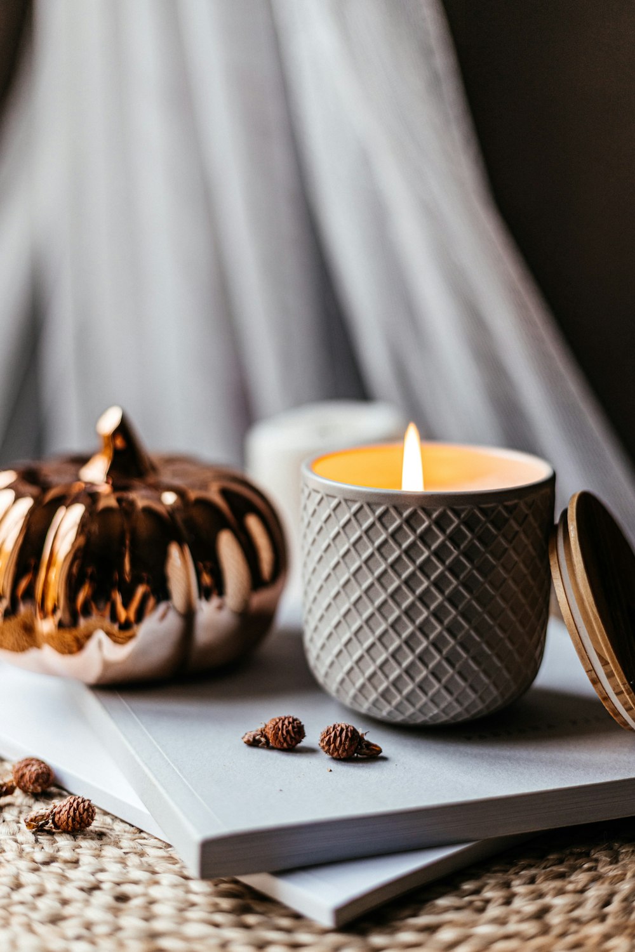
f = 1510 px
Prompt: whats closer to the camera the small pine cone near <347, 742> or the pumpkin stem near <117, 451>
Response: The small pine cone.

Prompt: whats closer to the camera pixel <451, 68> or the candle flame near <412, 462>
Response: The candle flame near <412, 462>.

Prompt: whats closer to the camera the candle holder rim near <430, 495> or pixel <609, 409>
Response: The candle holder rim near <430, 495>.

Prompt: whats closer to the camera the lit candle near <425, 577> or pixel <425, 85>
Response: The lit candle near <425, 577>.

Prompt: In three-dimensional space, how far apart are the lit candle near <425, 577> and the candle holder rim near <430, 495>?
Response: 2.8 cm.

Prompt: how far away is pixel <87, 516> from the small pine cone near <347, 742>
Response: 12.8 cm.

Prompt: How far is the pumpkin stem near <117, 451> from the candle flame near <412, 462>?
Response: 11.8 cm.

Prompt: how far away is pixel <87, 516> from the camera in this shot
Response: 54.6 cm.

